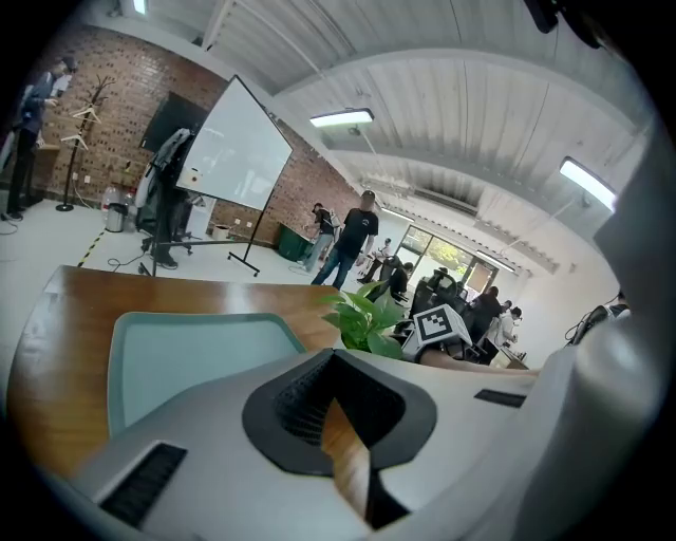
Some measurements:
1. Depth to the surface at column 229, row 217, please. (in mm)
Estimated at 2610mm.
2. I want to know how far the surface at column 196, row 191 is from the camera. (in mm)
Roughly 920mm.
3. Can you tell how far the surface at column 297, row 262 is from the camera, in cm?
The depth is 363.6cm.
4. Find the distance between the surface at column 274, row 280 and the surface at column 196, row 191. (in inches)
The distance is about 61.4in.
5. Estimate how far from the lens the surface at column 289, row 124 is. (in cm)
245.1cm, roughly.
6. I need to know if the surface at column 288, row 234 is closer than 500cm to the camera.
Yes.
